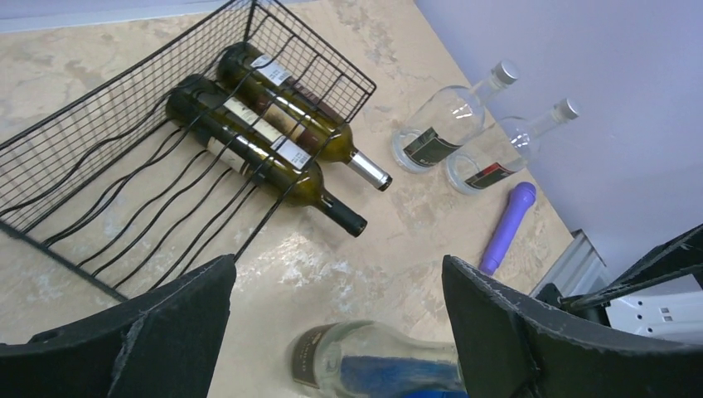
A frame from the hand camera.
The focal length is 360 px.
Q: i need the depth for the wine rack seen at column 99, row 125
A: The camera is 43.7 cm from the wine rack seen at column 99, row 125.
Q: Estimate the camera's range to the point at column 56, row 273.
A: Roughly 37.0 cm.
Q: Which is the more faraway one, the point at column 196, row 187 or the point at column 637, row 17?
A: The point at column 637, row 17 is farther.
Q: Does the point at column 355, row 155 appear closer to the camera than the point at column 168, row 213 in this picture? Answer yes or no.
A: no
